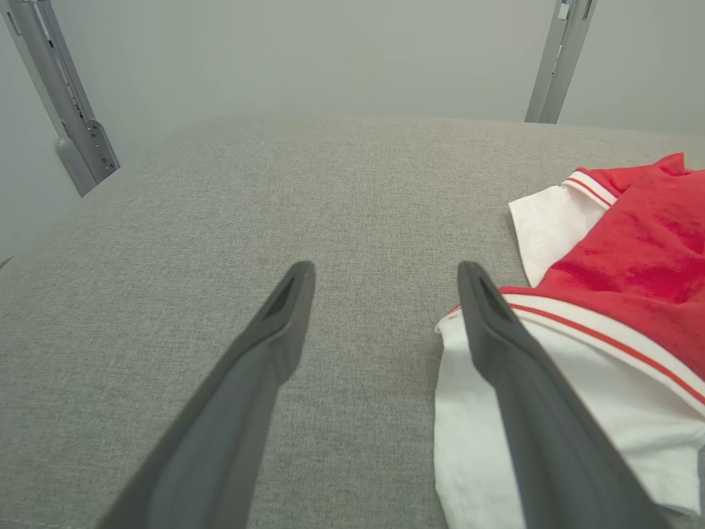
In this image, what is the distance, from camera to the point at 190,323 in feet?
0.705

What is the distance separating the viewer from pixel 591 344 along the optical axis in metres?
0.159

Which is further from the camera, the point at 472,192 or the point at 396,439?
the point at 472,192

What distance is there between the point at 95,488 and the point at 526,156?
41.2cm

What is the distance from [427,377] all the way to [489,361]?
0.117 m

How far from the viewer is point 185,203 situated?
1.000ft

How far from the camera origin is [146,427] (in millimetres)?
179

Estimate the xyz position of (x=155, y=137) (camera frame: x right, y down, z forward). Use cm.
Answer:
(-45.6, -29.6, 83.8)

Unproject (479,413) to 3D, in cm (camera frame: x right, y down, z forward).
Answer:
(6.2, 7.3, 17.3)

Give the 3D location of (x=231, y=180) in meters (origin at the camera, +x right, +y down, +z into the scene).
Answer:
(-0.110, -0.077, 0.330)

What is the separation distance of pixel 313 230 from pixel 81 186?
745 millimetres

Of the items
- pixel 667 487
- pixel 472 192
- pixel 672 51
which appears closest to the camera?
pixel 667 487

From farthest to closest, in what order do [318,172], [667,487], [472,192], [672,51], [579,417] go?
[672,51], [318,172], [472,192], [667,487], [579,417]

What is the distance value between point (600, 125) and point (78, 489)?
985 millimetres

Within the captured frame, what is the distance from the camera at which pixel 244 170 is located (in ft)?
1.123

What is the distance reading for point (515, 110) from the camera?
74.3cm

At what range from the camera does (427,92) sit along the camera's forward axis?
735 millimetres

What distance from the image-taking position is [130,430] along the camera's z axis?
17.8cm

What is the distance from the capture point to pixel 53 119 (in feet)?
2.259

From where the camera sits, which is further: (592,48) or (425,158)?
(592,48)

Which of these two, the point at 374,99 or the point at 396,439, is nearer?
the point at 396,439

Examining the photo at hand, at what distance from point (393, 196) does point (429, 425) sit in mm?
183

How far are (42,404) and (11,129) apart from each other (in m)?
0.654
